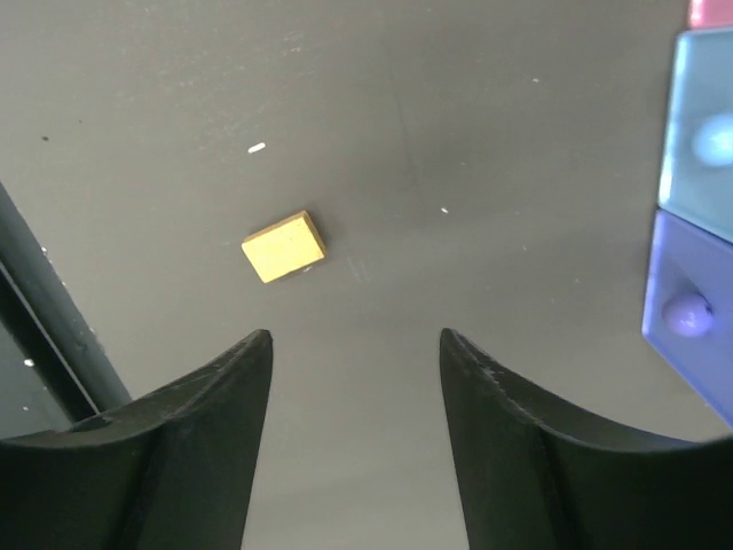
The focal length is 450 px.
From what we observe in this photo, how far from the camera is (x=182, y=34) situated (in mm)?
178

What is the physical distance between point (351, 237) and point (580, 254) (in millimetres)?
114

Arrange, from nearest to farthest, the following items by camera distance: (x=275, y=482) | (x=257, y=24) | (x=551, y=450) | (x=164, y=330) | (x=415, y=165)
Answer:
(x=551, y=450)
(x=257, y=24)
(x=415, y=165)
(x=164, y=330)
(x=275, y=482)

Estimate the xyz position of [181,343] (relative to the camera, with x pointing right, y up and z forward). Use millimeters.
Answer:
(-99, -35, 240)

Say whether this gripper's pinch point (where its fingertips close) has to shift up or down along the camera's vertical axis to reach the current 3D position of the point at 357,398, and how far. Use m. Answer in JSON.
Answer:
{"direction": "down", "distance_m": 0.049}

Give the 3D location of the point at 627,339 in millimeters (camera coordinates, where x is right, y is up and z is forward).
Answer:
(143, -33, 245)

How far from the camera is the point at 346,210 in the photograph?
8.30 inches

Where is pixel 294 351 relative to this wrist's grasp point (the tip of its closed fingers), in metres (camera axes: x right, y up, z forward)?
(-0.035, -0.019, 0.095)

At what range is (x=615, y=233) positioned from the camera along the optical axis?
0.716ft

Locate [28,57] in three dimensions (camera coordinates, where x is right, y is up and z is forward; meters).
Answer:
(-0.138, 0.090, 0.181)

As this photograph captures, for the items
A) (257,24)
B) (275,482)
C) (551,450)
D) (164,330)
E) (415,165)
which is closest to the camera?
(551,450)

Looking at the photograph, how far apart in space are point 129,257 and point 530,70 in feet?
0.665

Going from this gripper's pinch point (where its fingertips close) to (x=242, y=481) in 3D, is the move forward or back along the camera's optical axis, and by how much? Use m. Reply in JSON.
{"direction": "back", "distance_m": 0.037}

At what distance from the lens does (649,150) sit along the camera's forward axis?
0.201 m

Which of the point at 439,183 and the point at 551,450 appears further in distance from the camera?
the point at 439,183

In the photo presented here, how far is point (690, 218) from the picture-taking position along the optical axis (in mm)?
190

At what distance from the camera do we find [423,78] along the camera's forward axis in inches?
7.36

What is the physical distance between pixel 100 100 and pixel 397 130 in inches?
5.01

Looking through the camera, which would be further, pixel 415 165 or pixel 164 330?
pixel 164 330

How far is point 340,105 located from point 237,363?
0.415 ft

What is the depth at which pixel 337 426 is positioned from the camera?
26.7cm

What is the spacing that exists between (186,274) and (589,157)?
0.199m

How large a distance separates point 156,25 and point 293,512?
0.287 metres

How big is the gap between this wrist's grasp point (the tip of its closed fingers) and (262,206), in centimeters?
9.2

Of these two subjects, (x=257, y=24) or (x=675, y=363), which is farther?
(x=675, y=363)

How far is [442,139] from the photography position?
198mm

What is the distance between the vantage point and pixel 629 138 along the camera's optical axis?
0.199 meters
